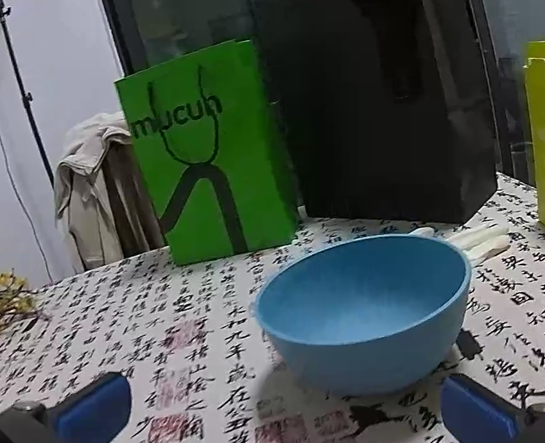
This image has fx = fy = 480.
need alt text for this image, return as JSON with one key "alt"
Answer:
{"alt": "Wrist camera view of a blue bowl on a character-print surface, with green and black bags behind it"}
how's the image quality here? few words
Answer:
A bit soft and grainy, but usable
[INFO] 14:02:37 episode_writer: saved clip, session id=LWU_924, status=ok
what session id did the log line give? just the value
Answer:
LWU_924
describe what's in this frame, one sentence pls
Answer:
A blue bowl sits on a white surface covered in dark calligraphy-style characters, with a green bag and a large black bag-like object behind it and gripper tips at the lower edges.
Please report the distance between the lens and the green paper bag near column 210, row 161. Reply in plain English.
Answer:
Looks like 0.62 m.
